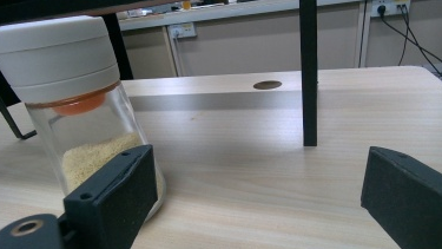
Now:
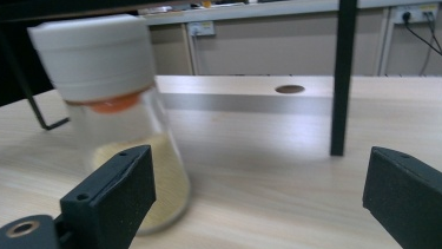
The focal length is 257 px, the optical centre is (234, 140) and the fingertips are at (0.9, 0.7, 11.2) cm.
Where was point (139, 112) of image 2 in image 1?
[106, 112]
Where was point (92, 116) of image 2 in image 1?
[57, 118]
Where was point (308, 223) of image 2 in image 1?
[281, 212]
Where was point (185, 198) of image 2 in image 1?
[161, 196]
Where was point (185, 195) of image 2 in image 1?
[161, 193]
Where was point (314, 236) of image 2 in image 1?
[287, 223]
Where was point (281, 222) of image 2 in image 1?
[255, 212]
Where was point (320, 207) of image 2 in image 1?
[293, 195]
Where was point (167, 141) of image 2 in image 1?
[138, 139]
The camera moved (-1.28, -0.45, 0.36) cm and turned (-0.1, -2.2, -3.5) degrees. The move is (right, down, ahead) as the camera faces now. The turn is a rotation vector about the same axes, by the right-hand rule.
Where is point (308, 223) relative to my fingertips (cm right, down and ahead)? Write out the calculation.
Same point in image 1: (281, 212)
Lens distortion: small
With the camera's turn undone = (281, 212) rotated by (0.1, 2.2, 3.5) degrees = (287, 215)
Shift in x = 287 - 308 = -21 px
Pixels from centre = 287 - 234 = 53 px
Depth = (focal length * move right - pixels from centre * move ahead) / shift = (257 * (-1.28) - 53 * 0.36) / (-21) = (-328.96 - 19.08) / (-21) = -348.04 / (-21) = 16.6 cm
Right of the camera = (x - centre x) * depth / focal length = (308 - 234) * 16.6 / 257 = 4.8 cm
Down from the camera = (y - centre y) * depth / focal length = (223 - 140) * 16.6 / 257 = 5.4 cm
Offset = (right, down, depth) - fingertips = (4.8, 5.4, 16.6) - (0.9, 0.7, 11.2) = (3.9, 4.7, 5.4) cm
If I closed now, would that point be between the fingertips? no
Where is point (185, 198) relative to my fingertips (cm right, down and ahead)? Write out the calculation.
Same point in image 1: (161, 196)
Lens distortion: small
With the camera's turn undone = (161, 196) rotated by (0.1, 2.2, 3.5) degrees = (168, 191)
Shift in x = 168 - 185 = -17 px
Pixels from centre = 168 - 234 = -66 px
Depth = (focal length * move right - pixels from centre * move ahead) / shift = (257 * (-1.28) - (-66) * 0.36) / (-17) = (-328.96 - (-23.76)) / (-17) = -305.2 / (-17) = 18.0 cm
Right of the camera = (x - centre x) * depth / focal length = (185 - 234) * 18.0 / 257 = -3.4 cm
Down from the camera = (y - centre y) * depth / focal length = (198 - 140) * 18.0 / 257 = 4.1 cm
Offset = (right, down, depth) - fingertips = (-3.4, 4.1, 18.0) - (0.9, 0.7, 11.2) = (-4.3, 3.4, 6.8) cm
If I closed now, would that point be between the fingertips? no
